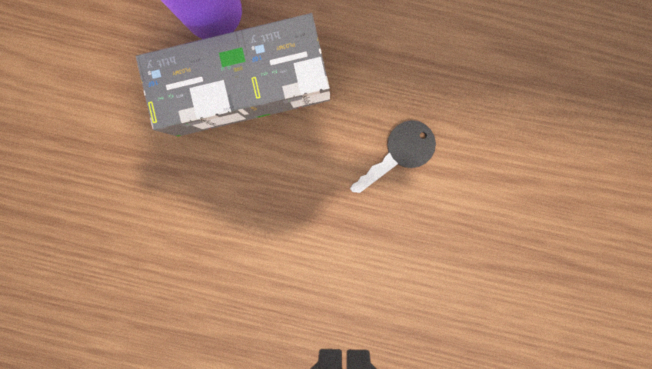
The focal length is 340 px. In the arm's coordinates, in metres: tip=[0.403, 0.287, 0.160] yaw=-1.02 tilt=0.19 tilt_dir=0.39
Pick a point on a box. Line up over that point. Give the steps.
Box: at (234, 77)
Where the gripper would land: (338, 268)
Gap right in the picture ≈ -0.051 m
Gap up in the picture ≈ 0.104 m
Picture right, in the arm's axes = (cos(yaw), sin(yaw)) = (cos(-1.02), sin(-1.02)) = (0.523, -0.852)
Picture up, in the arm's axes = (-sin(yaw), cos(yaw)) = (0.852, 0.523)
Move = gap right · picture right + gap up · picture up = -0.051 · (0.523, -0.852) + 0.104 · (0.852, 0.523) = (0.062, 0.098) m
Target = tip + move = (0.403, 0.287) + (0.062, 0.098) = (0.465, 0.385) m
Distance to move = √(0.062² + 0.098²) = 0.116 m
Lined up before the move (within 0.02 m)? 0.116 ≥ 0.02, so no
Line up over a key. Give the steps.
Key: at (401, 151)
Where the gripper would land: (338, 268)
Gap right in the picture ≈ 0.037 m
Gap up in the picture ≈ 0.068 m
Picture right, in the arm's axes = (cos(yaw), sin(yaw)) = (cos(-1.02), sin(-1.02)) = (0.523, -0.852)
Picture up, in the arm's axes = (-sin(yaw), cos(yaw)) = (0.852, 0.523)
Move = gap right · picture right + gap up · picture up = 0.037 · (0.523, -0.852) + 0.068 · (0.852, 0.523) = (0.077, 0.004) m
Target = tip + move = (0.403, 0.287) + (0.077, 0.004) = (0.480, 0.291) m
Distance to move = √(0.077² + 0.004²) = 0.077 m
Lined up before the move (within 0.02 m)? 0.077 ≥ 0.02, so no
